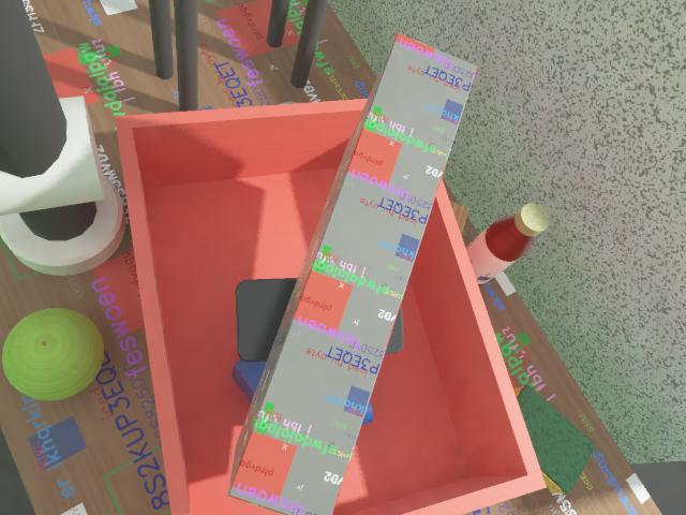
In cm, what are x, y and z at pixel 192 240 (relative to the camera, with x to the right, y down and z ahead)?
(-16.2, -1.8, 61.6)

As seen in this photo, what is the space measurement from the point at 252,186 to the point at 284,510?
1.369 feet

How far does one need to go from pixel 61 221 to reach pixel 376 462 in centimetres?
37.9

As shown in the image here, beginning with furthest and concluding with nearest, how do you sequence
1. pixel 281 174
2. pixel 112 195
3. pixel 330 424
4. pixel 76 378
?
pixel 281 174, pixel 112 195, pixel 76 378, pixel 330 424

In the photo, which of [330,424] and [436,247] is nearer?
[330,424]

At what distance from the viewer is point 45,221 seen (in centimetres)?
51.1

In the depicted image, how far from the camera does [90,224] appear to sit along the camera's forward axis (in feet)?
1.84

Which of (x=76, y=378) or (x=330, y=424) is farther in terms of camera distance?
(x=76, y=378)

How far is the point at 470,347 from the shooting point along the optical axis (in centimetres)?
54.8

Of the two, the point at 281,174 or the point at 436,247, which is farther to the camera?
the point at 281,174

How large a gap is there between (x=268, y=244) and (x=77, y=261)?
0.19 m

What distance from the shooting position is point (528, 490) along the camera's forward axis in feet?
1.58

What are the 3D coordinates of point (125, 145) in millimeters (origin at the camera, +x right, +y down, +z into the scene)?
(-194, -100, 512)

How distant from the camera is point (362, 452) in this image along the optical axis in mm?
576

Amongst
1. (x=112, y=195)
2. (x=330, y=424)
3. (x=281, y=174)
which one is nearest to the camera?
(x=330, y=424)

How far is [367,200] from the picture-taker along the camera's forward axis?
1.140 feet

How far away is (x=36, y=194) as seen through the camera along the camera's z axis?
0.45 meters

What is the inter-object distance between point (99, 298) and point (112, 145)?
0.18m

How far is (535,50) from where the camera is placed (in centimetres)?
71.9

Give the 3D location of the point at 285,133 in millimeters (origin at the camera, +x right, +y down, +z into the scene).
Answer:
(-59, -128, 593)

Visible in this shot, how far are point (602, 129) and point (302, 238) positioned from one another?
380 millimetres

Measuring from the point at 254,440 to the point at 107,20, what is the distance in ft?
1.96

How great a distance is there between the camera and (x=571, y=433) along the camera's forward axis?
0.61 metres
